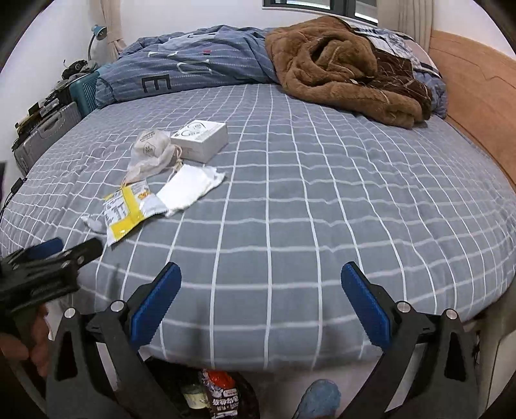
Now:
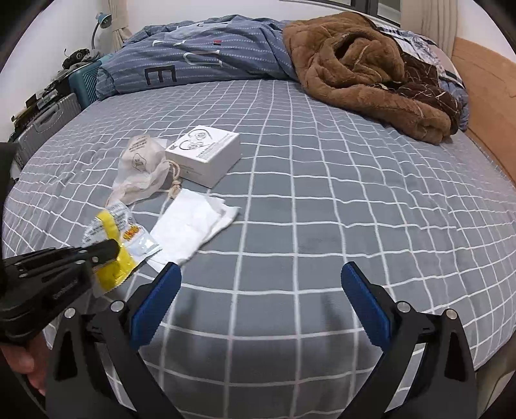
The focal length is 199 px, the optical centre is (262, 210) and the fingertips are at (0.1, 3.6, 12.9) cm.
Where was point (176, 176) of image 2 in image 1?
[179, 156]
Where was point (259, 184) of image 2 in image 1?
[242, 158]
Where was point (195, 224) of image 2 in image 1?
[194, 186]
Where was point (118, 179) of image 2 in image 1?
[132, 163]
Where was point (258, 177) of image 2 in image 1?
[241, 154]
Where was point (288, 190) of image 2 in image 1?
[264, 161]
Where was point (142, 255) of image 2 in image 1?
[150, 210]
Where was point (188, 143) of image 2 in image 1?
[187, 131]
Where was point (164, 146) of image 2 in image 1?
[168, 135]
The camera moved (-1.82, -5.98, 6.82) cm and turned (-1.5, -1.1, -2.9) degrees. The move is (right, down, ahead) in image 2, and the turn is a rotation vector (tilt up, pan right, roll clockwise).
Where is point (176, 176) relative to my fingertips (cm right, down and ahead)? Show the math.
In image 1: (179, 156)
Lens distortion: too large to triangulate
Depth ≈ 22.3 cm
Right of the camera ≈ -10.5 cm
Down from the camera ≈ -4.1 cm
Offset = (right, down, depth) − fingertips = (-10.5, -4.1, 22.3) − (0.1, 3.6, 12.9) = (-10.6, -7.7, 9.4) cm
Would the fingertips close on that exact spot? no
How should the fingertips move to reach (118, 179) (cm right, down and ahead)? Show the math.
In image 1: (132, 163)
Lens distortion: too large to triangulate
Depth ≈ 22.9 cm
Right of the camera ≈ -20.8 cm
Down from the camera ≈ -4.4 cm
Offset = (right, down, depth) − fingertips = (-20.8, -4.4, 22.9) − (0.1, 3.6, 12.9) = (-20.9, -8.0, 10.0) cm
Would the fingertips close on that exact spot? no
